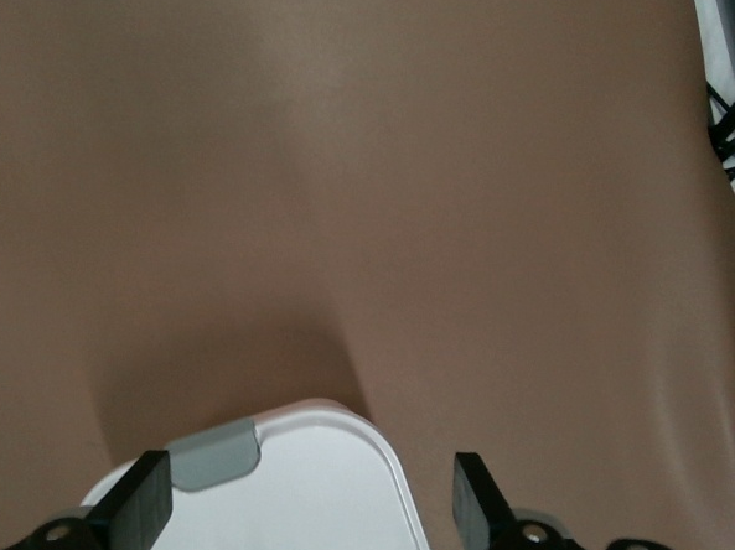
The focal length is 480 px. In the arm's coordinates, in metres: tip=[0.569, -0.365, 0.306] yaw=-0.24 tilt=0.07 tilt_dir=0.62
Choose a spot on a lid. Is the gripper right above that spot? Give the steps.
Lid: pixel (320, 514)
Going straight down, the gripper lands at: (317, 350)
Error right in the image ≈ 0.001 m
Error up in the image ≈ -0.090 m
Image right, in the arm's axes = (cos(yaw), sin(yaw)) = (cos(-0.24), sin(-0.24)) = (0.971, -0.238)
Image up, in the arm's axes = (-sin(yaw), cos(yaw)) = (0.238, 0.971)
Move = error right × image right + error up × image up = 0.001 × (0.971, -0.238) + (-0.090) × (0.238, 0.971) = (-0.020, -0.088) m
Goal = tip + move = (0.569, -0.365) + (-0.020, -0.088) = (0.549, -0.453) m
Distance to move = √((-0.020)² + (-0.088)²) = 0.090 m
Lined up (within 0.02 m)? 0.090 ≥ 0.02, so no
